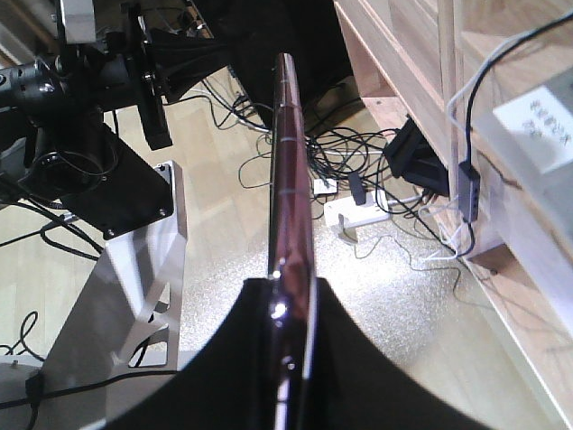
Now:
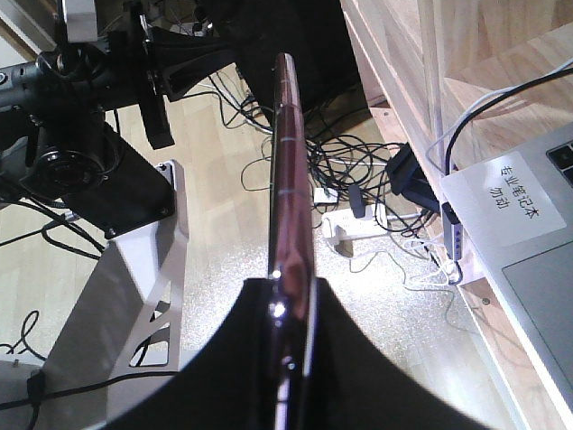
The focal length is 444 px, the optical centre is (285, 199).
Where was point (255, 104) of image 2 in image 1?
[247, 103]
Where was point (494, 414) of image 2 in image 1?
[510, 382]
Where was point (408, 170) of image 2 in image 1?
[407, 151]
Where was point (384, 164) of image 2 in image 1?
[380, 152]
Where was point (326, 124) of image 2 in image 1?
[319, 118]
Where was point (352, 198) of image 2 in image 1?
[352, 185]
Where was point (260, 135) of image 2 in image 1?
[254, 133]
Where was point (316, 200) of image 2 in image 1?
[316, 191]
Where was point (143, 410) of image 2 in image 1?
on the gripper
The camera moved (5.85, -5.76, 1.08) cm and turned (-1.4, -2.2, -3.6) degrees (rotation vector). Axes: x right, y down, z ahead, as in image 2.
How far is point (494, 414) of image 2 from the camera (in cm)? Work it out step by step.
Same point in image 1: (510, 382)
Lens distortion: small
Corrected for the turn = (510, 382) rotated by (1.4, 2.2, 3.6) degrees = (518, 387)
Disparity in y = 387 - 414 = -27 px
Pixels from centre = 387 - 199 = 188 px
Depth = (focal length * move down - pixels from centre * move ahead) / disparity = (444 * (-5.76) - 188 * 1.08) / (-27) = (-2557.44 - 203.04) / (-27) = -2760.48 / (-27) = 102.2 cm
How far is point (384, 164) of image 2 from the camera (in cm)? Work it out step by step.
Same point in image 1: (380, 152)
Lens distortion: small
Corrected for the turn = (380, 152) rotated by (1.4, 2.2, 3.6) degrees = (401, 147)
Disparity in x = 401 - 384 = 17 px
Pixels from centre = 401 - 285 = 116 px
Depth = (focal length * move right - pixels from centre * move ahead) / disparity = (444 * 5.85 - 116 * 1.08) / 17 = (2597.4 - 125.28) / 17 = 2472.12 / 17 = 145.4 cm
